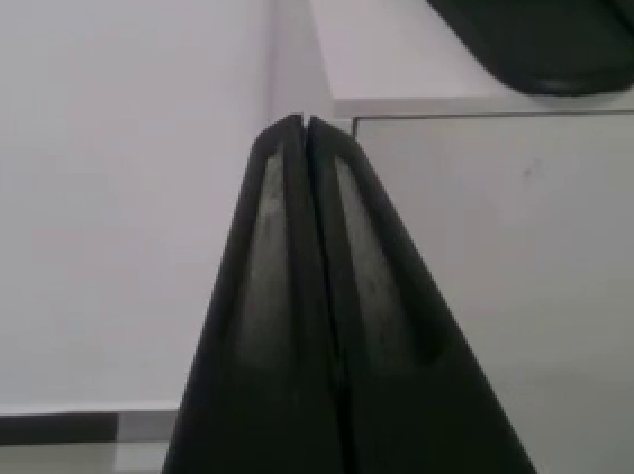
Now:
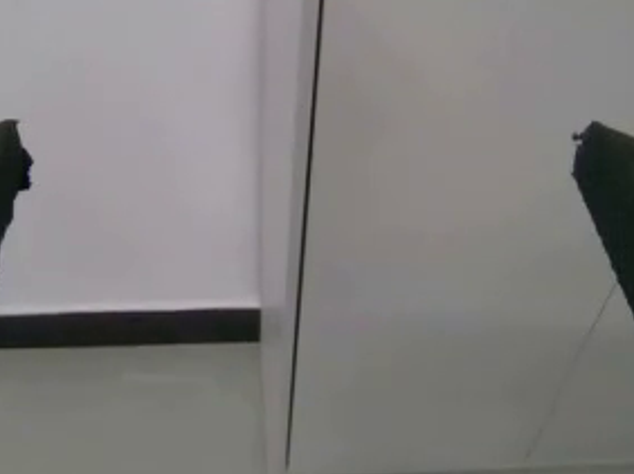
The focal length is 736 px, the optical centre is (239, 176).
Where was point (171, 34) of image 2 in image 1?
[177, 168]
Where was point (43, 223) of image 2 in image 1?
[42, 338]
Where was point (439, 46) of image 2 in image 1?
[462, 280]
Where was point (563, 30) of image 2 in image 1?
[595, 263]
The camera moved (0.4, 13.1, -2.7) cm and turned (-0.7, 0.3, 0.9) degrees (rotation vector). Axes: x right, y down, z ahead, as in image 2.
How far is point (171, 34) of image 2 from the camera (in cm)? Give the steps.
In image 1: (177, 168)
Lens distortion: small
Corrected for the turn = (177, 168) rotated by (0.7, -0.3, -0.9) degrees = (173, 160)
Disparity in y = 160 - 34 = 126 px
Pixels from centre = 160 - 176 = -16 px
Depth = (focal length × move down - pixels from centre × move ahead) / disparity = (736 × 13.1 - (-16) × (-2.7)) / 126 = (9641.6 - 43.2) / 126 = 9598.4 / 126 = 76.2 cm
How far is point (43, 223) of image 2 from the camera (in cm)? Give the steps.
In image 1: (42, 338)
Lens distortion: small
Corrected for the turn = (42, 338) rotated by (0.7, -0.3, -0.9) degrees = (41, 332)
Disparity in y = 332 - 223 = 109 px
Pixels from centre = 332 - 176 = 156 px
Depth = (focal length × move down - pixels from centre × move ahead) / disparity = (736 × 13.1 - 156 × (-2.7)) / 109 = (9641.6 - (-421.2)) / 109 = 10062.8 / 109 = 92.3 cm
